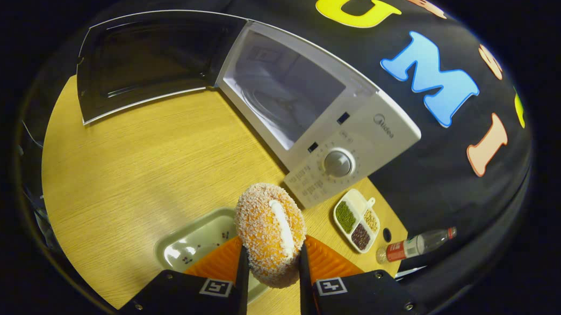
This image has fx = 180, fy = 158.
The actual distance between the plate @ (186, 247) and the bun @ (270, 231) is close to 148 mm.
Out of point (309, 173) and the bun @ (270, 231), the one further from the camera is point (309, 173).
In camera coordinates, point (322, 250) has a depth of 107 mm.
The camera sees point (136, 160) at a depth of 202 mm.
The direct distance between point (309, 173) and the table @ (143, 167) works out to 263 mm.
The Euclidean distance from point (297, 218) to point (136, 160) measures 258 mm.
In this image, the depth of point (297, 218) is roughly 129 mm.
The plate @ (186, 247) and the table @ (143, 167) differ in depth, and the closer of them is the plate.
